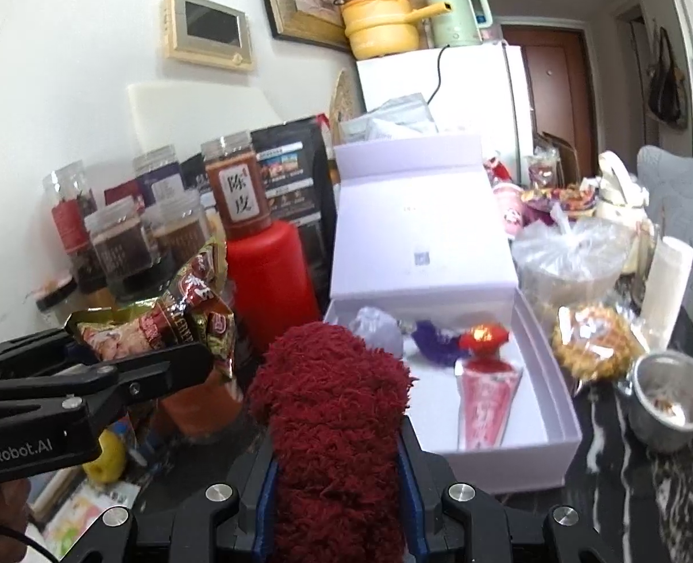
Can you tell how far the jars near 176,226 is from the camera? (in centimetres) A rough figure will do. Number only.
31
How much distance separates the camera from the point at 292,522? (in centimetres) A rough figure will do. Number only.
7
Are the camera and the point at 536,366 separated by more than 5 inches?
yes
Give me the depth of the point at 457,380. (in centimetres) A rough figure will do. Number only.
33
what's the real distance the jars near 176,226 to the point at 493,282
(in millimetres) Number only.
340
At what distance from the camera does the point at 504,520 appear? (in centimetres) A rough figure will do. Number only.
6
